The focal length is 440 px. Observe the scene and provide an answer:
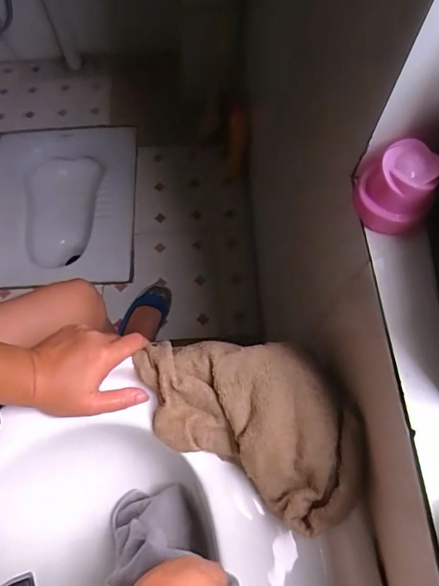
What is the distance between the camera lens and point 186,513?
50.3 centimetres

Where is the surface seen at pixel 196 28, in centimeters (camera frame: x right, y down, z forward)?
(-6.1, -70.6, 113.2)

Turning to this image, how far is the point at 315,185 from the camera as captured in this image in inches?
46.81

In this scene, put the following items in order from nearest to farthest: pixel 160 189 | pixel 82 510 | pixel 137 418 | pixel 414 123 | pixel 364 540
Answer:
pixel 414 123
pixel 364 540
pixel 137 418
pixel 82 510
pixel 160 189

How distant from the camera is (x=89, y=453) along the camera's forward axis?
48.9cm

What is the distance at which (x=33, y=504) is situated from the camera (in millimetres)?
467

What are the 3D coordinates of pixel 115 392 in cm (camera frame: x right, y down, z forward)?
(-10.3, 9.7, 44.2)

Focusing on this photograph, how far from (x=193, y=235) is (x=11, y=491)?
33.06 inches

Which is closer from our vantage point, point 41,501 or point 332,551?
point 332,551

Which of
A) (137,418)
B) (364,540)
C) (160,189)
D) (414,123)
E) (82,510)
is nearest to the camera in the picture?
(414,123)

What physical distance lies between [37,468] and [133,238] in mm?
798

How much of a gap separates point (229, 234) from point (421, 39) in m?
0.95

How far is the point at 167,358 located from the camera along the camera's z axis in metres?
0.43

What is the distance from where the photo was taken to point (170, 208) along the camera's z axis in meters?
1.23

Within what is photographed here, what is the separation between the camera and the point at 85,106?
52.07 inches

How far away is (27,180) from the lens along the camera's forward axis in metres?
1.33

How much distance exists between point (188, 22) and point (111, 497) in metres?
1.11

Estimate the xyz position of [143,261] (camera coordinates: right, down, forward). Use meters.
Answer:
(-0.201, -0.084, 1.164)

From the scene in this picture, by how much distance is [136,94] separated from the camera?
146.2cm

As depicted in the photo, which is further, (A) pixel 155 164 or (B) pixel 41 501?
(A) pixel 155 164

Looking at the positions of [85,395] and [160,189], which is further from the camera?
[160,189]

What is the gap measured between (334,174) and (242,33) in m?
0.49

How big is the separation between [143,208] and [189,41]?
0.49 metres
